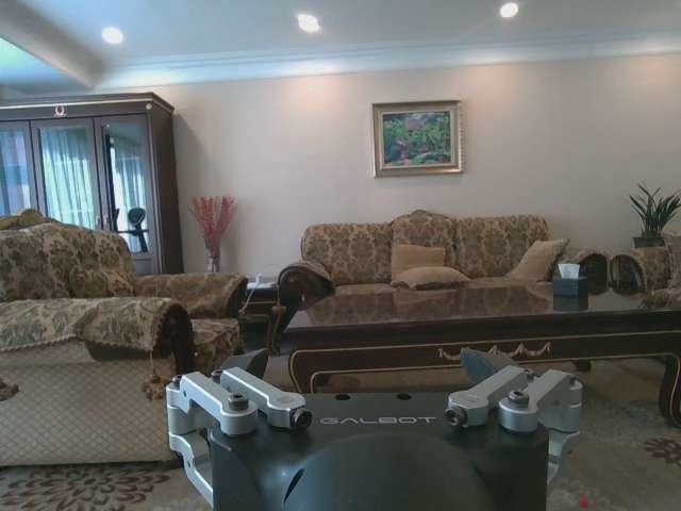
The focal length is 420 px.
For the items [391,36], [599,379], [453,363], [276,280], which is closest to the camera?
[453,363]

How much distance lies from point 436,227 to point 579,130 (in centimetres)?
161.1

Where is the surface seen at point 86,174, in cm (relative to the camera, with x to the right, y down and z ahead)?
(-211.8, -72.6, 345.5)

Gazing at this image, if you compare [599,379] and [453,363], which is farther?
[599,379]

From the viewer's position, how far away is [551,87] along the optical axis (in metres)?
3.718

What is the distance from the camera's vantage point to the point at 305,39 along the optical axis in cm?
357.5

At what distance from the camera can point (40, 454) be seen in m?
1.577

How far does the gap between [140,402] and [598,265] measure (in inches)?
113.48

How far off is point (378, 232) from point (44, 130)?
2891mm

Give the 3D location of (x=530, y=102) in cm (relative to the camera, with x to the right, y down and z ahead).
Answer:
(169.1, -142.3, 372.9)

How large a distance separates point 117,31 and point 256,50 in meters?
1.099

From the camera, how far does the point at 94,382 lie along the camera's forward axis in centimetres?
154.4

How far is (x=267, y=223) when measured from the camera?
3832 mm

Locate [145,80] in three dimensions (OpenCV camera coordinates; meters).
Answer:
(-1.789, -1.649, 3.786)

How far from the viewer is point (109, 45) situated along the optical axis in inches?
136.09

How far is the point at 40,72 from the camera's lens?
3429 millimetres

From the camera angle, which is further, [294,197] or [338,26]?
[294,197]

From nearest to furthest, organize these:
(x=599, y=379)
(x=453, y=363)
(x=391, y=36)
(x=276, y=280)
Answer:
(x=453, y=363) → (x=599, y=379) → (x=276, y=280) → (x=391, y=36)

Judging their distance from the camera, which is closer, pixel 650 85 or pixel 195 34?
pixel 195 34

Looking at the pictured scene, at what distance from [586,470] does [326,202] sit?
9.366ft

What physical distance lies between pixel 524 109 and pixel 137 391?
12.233 feet

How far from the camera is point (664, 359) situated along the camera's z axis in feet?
8.301

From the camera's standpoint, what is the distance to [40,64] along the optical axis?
10.694 ft
